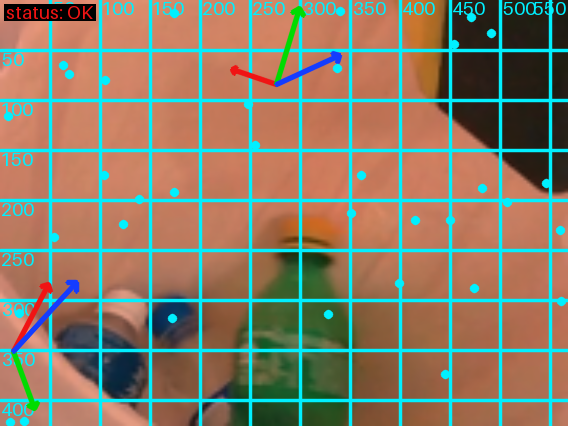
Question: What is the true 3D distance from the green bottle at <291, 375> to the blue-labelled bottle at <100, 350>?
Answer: About 4.4 inches.

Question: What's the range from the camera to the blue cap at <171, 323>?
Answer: Roughly 20.1 inches from the viewpoint.

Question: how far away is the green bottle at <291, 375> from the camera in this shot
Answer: It's 16.0 inches away.

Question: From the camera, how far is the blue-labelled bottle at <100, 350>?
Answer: 17.6 inches.

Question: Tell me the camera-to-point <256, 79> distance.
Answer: Somewhere near 16.0 inches.

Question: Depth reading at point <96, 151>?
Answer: It's about 15.7 inches away.

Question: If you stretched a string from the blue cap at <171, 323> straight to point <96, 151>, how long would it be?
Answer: About 6.0 inches, straight-line.

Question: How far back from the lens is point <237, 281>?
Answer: It's about 20.0 inches away.

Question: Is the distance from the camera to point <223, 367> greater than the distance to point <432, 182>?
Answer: Yes.

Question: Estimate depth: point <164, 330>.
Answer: Looks like 20.1 inches.

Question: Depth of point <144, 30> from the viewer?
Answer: About 14.1 inches from the camera.

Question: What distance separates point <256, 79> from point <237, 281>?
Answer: I get 5.9 inches.

